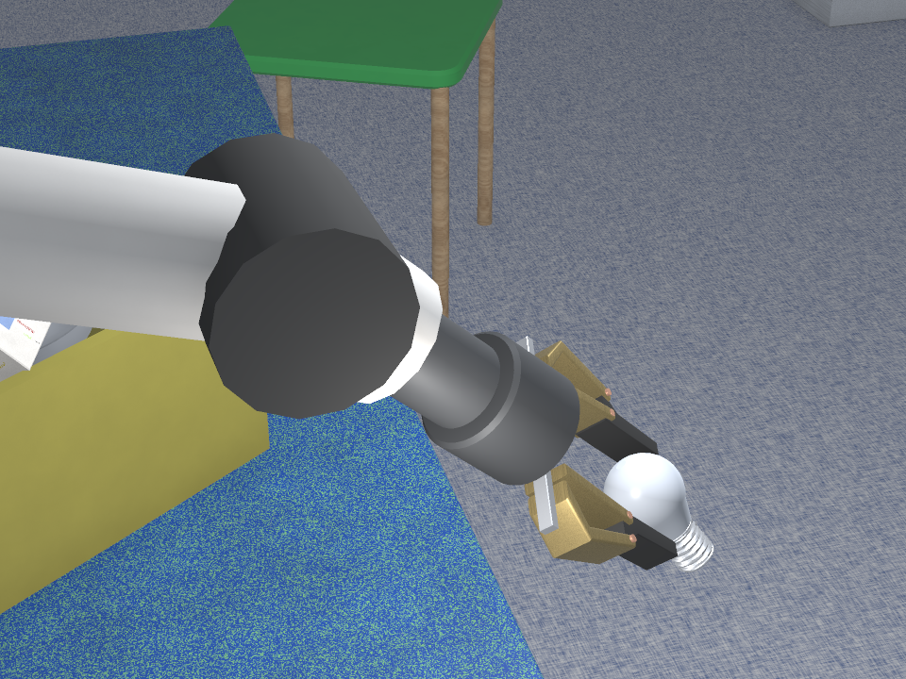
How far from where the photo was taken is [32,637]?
1.095 metres

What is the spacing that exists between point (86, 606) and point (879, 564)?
1.326 metres

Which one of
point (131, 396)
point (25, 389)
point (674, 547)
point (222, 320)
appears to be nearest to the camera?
point (222, 320)

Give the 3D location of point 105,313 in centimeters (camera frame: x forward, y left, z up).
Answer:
(69.9, 15.3, 1.1)

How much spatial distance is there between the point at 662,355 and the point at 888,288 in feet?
1.553

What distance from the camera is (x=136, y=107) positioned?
6.116 feet

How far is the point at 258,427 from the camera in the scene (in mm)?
1265

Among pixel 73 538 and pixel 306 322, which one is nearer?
pixel 306 322

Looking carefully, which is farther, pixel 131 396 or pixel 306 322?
pixel 131 396

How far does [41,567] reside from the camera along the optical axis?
1.131 metres

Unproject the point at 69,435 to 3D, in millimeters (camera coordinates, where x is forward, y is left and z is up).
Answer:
(1107, 267, -67)

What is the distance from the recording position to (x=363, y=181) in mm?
3137

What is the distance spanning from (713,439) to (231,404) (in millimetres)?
1296

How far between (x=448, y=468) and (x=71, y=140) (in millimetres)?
803

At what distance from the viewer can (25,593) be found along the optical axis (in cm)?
112.8

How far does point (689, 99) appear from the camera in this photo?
3.485 meters

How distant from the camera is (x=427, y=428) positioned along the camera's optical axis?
2.774 feet

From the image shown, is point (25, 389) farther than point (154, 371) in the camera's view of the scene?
No

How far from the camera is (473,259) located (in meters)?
2.867

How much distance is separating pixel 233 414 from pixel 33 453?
0.190 metres

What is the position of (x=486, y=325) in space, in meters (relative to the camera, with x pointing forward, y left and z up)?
(2.673, -0.056, 0.023)

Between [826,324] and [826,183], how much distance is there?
1.797ft

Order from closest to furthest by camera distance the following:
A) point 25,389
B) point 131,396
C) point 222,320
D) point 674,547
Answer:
point 222,320 < point 674,547 < point 25,389 < point 131,396
